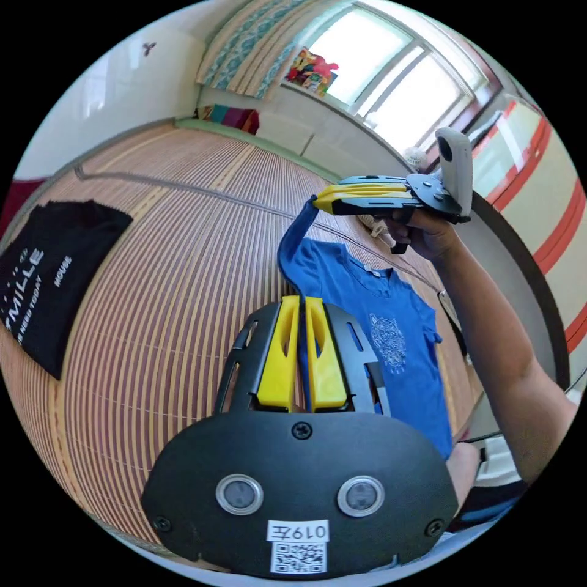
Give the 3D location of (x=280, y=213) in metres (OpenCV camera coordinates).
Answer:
(-0.063, -0.354, 0.671)

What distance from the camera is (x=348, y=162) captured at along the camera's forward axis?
1744mm

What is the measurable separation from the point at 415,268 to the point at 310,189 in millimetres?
1053

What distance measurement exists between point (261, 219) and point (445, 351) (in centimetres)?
122.1

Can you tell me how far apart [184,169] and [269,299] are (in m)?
0.77

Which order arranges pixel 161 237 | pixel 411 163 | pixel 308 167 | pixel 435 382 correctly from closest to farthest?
1. pixel 161 237
2. pixel 435 382
3. pixel 308 167
4. pixel 411 163

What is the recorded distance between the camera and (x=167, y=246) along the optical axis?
1.181 ft

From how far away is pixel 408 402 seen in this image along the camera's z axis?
456 millimetres

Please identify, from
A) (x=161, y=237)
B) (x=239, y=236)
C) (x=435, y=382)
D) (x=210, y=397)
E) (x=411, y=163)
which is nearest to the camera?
(x=210, y=397)

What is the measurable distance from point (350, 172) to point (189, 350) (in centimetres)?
252.0

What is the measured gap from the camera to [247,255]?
1.529 ft

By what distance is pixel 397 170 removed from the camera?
176.5 cm

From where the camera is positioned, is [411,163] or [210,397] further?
[411,163]

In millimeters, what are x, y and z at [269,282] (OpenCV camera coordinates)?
(-70, -41, 449)

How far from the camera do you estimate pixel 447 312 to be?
110.4 cm

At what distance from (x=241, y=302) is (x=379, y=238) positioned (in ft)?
3.95

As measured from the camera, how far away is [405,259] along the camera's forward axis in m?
1.21

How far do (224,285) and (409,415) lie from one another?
70.8 centimetres

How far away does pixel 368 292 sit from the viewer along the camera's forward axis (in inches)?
24.83

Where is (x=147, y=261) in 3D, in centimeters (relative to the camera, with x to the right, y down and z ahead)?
(-35.6, -8.8, 31.5)

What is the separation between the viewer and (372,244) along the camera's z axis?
3.251 ft

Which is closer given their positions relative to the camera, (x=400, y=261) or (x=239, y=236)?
(x=239, y=236)

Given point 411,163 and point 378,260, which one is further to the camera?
point 411,163
